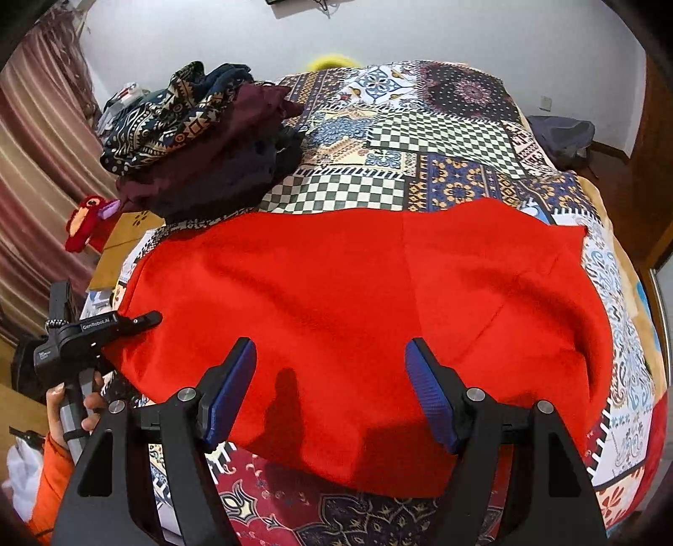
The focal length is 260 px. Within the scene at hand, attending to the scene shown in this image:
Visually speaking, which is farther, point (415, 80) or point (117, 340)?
point (415, 80)

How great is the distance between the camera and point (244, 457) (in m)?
0.133

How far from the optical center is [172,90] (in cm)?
18.8

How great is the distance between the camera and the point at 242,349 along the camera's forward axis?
105 mm

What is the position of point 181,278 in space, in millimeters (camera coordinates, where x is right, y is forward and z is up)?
(-174, 273, -1)

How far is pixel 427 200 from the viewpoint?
1.000 ft

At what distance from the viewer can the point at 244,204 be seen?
1.199 feet

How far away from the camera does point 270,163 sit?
1.075 ft

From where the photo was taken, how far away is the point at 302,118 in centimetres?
47.9

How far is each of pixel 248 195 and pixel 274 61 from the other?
1.264 m

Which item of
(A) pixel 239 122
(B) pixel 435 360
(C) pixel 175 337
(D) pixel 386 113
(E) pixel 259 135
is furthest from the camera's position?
(D) pixel 386 113

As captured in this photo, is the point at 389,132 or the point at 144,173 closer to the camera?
the point at 144,173

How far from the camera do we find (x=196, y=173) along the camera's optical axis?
28.2 cm

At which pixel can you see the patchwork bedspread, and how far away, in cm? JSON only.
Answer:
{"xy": [442, 139], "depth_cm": 36.7}

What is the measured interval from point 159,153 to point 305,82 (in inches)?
19.93

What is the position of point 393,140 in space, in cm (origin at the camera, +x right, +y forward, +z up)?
(9.8, 34.8, 20.9)

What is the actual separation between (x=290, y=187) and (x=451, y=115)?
0.375 metres

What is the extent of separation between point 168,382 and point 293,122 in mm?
528
